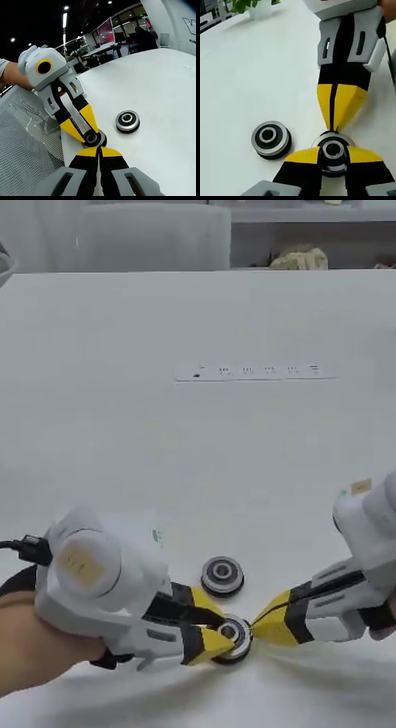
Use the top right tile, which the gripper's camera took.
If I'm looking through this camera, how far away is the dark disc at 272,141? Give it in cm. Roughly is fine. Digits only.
14
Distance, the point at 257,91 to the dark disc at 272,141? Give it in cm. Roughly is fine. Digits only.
12
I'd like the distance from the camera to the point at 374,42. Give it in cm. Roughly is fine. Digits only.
11
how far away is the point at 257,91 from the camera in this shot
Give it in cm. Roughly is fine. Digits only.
24
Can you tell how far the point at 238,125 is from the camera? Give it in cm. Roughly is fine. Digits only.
19
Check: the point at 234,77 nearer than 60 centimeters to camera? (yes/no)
yes
